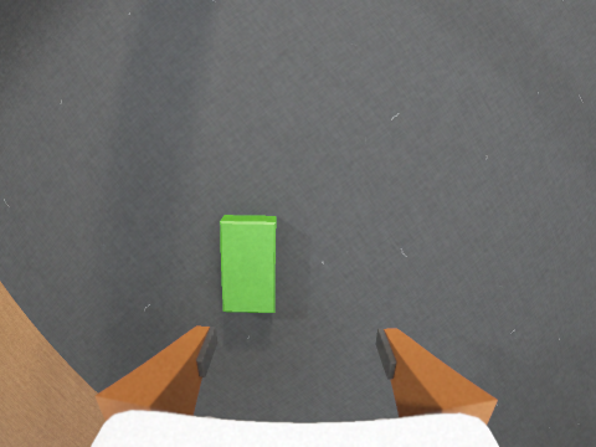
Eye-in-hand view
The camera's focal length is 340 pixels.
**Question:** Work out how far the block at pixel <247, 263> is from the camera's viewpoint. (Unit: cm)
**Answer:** 18.3

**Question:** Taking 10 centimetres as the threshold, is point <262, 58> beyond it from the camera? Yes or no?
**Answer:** Yes

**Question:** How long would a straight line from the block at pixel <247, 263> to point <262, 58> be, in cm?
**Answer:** 11.4

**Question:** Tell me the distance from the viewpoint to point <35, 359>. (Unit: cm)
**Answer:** 115.4

